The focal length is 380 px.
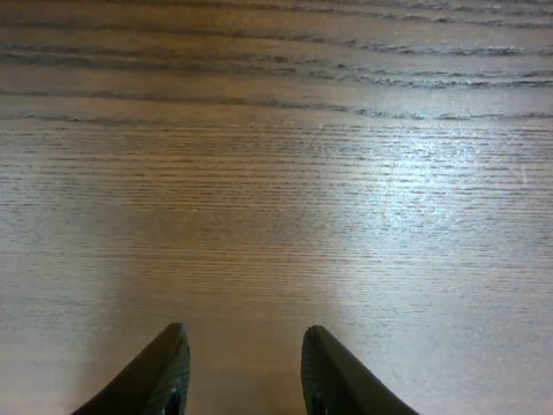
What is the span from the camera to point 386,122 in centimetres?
12.4

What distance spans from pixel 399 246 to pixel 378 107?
0.225 ft

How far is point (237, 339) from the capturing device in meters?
0.21

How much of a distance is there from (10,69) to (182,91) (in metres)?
0.05

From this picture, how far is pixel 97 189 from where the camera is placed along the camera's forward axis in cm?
13.7

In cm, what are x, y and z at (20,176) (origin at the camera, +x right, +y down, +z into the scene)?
(-9.6, -1.2, 13.2)

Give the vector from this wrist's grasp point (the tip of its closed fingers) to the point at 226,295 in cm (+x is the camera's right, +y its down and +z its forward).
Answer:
(-1.7, 0.9, 9.1)

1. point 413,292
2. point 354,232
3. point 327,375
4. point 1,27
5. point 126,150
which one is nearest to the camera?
point 327,375

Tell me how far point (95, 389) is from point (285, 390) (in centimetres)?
13.7

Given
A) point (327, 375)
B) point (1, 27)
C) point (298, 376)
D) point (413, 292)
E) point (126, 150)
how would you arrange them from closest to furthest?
point (327, 375), point (1, 27), point (126, 150), point (413, 292), point (298, 376)

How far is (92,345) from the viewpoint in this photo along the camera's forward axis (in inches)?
8.54

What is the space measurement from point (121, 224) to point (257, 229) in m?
0.06

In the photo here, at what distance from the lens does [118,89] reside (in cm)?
11.2

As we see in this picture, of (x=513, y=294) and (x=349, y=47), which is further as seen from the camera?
(x=513, y=294)

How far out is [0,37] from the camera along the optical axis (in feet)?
0.33

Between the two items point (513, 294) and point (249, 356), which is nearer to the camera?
point (513, 294)

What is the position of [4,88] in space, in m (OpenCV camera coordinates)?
(-0.086, -0.038, 0.109)

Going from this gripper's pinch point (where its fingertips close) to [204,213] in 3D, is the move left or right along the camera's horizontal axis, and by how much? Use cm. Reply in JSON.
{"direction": "left", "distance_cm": 2.0}

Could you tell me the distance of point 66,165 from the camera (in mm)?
130

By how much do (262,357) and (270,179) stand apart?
13.8cm

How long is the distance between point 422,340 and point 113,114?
0.658 ft

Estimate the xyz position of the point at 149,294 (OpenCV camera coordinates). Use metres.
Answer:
(-0.064, 0.044, 0.184)

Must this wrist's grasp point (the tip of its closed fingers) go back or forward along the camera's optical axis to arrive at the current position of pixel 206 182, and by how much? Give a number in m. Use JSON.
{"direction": "forward", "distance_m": 0.043}

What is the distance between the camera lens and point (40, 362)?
231mm

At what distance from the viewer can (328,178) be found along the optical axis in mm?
139

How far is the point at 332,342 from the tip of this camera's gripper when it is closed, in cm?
2.5

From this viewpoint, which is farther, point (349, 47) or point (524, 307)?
point (524, 307)
